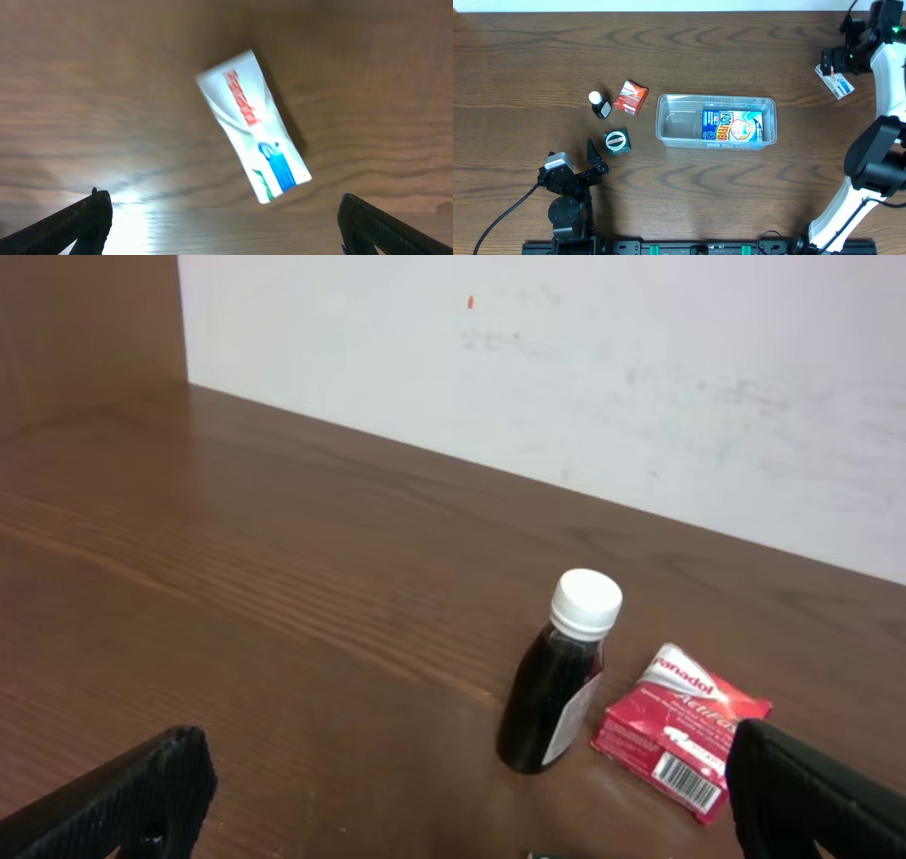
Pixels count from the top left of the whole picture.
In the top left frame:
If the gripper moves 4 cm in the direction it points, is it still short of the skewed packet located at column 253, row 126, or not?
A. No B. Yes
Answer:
B
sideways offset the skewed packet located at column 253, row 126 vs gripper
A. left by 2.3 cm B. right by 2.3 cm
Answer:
B
